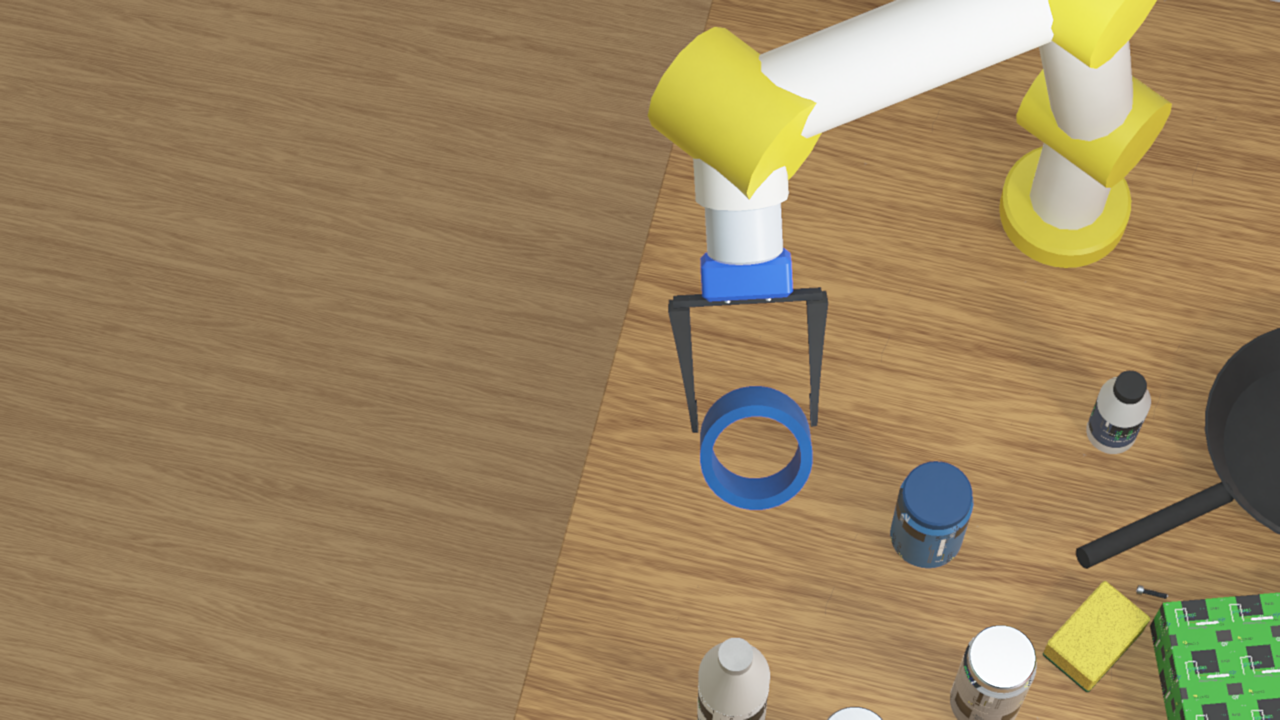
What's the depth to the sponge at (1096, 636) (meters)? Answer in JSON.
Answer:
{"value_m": 2.15}
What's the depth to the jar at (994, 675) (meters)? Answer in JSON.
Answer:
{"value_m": 2.03}
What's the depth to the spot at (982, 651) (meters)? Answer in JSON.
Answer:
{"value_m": 2.04}
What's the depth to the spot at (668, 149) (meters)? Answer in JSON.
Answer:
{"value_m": 3.14}
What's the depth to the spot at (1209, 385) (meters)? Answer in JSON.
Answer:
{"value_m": 2.30}
